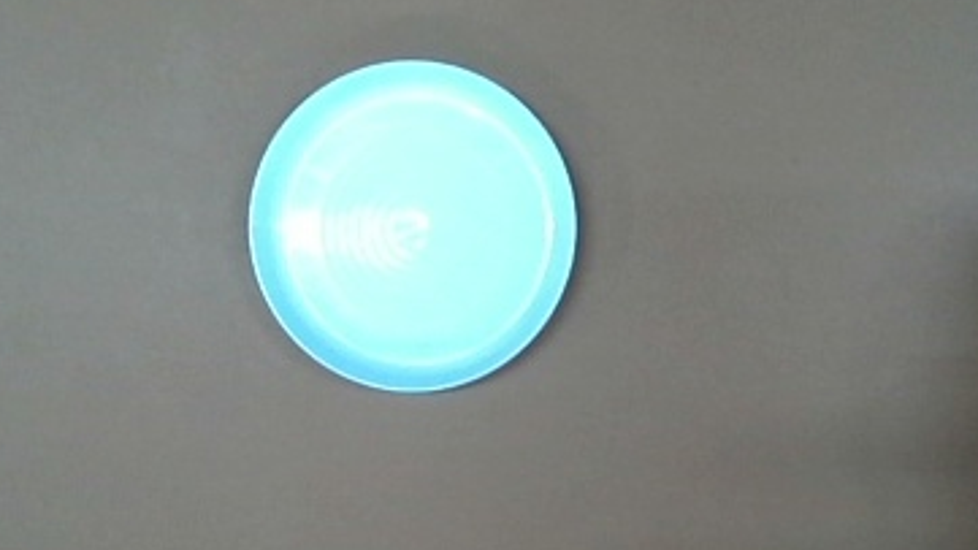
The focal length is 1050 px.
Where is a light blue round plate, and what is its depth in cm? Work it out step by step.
Pixel: (415, 226)
Edge pixels: (414, 60), (414, 391)
Apparent size = 391 - 60 = 331 px
Physical size ~ 18.8 cm
Depth = focal length * physical size / apparent size = 1050 * 18.8 / 331 = 59.6 cm
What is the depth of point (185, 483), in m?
0.63
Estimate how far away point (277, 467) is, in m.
0.63
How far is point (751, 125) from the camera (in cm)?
60.5
